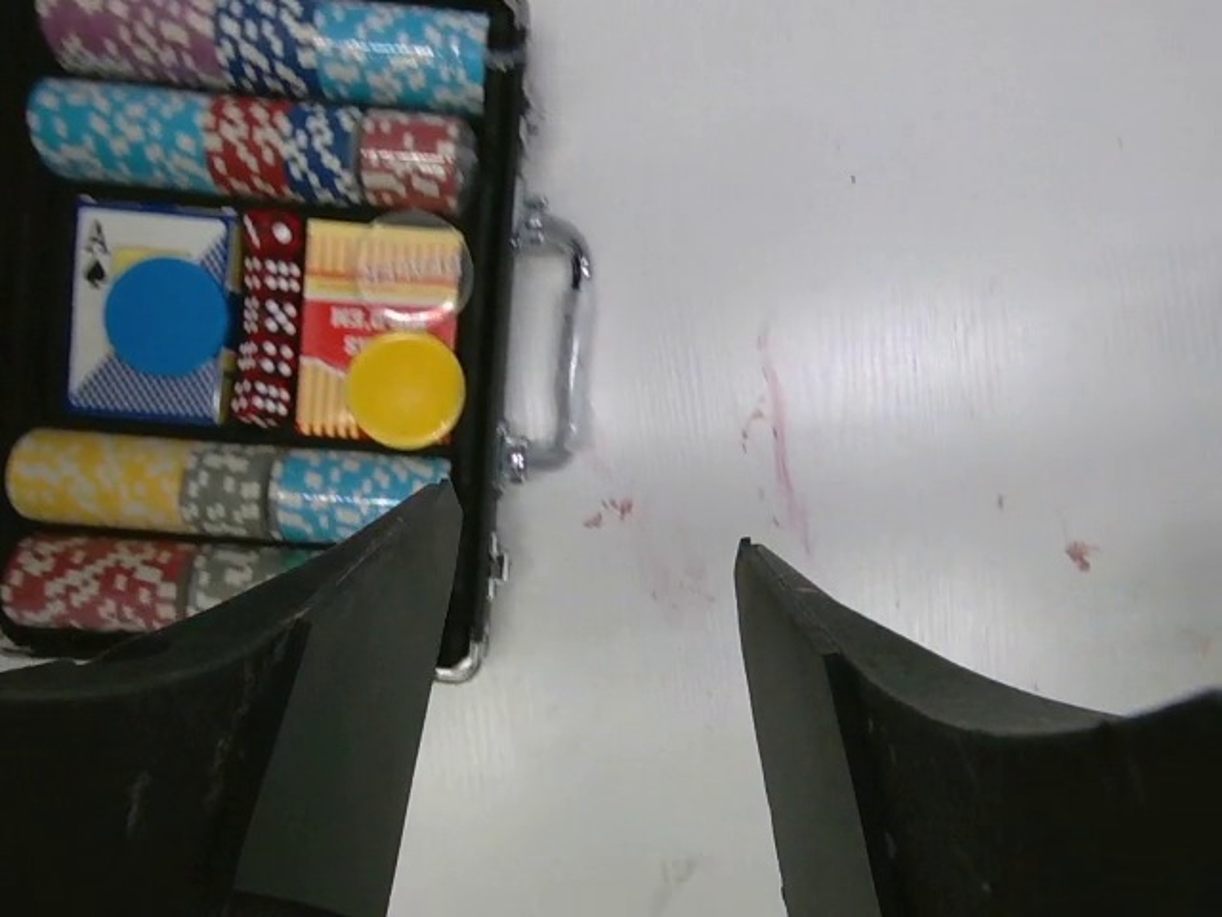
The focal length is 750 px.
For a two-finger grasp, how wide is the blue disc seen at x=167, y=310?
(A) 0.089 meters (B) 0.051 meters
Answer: B
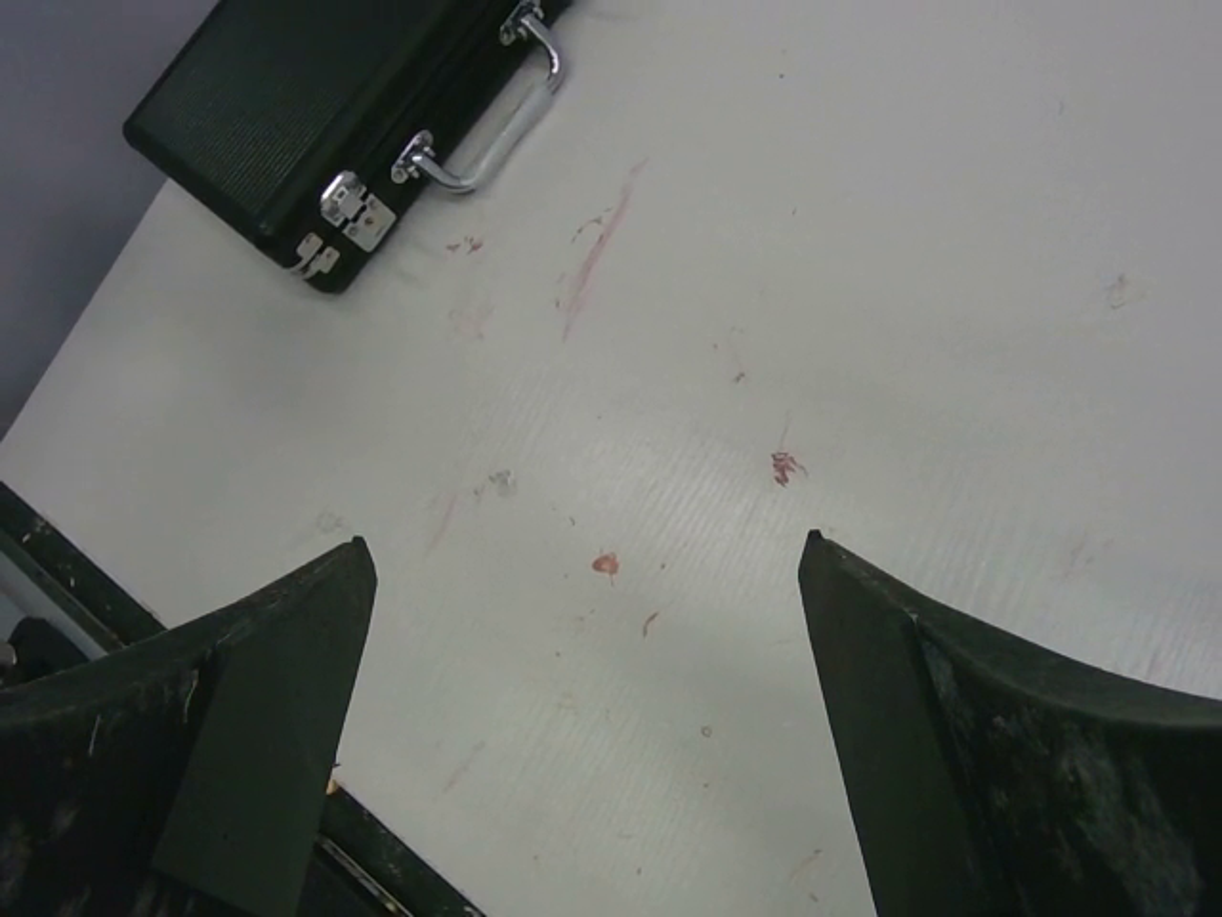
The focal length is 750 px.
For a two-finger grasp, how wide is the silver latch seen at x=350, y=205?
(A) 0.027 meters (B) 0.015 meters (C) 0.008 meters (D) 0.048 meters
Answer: A
